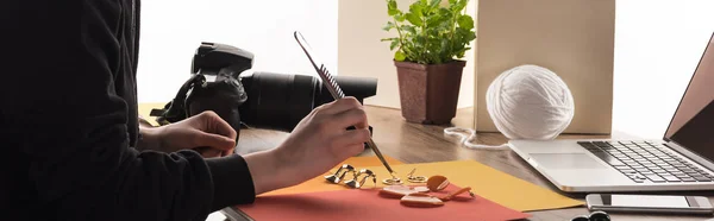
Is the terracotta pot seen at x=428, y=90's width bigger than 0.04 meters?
Yep.

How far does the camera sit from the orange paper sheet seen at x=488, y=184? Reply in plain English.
1.39 meters or so.

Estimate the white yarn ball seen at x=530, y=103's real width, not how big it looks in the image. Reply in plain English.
Roughly 0.10 meters.

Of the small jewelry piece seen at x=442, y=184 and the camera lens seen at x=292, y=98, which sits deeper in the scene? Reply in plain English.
The camera lens.

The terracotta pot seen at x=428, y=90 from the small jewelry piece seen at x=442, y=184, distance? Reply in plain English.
About 0.42 meters.

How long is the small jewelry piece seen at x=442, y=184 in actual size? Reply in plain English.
0.05 meters.

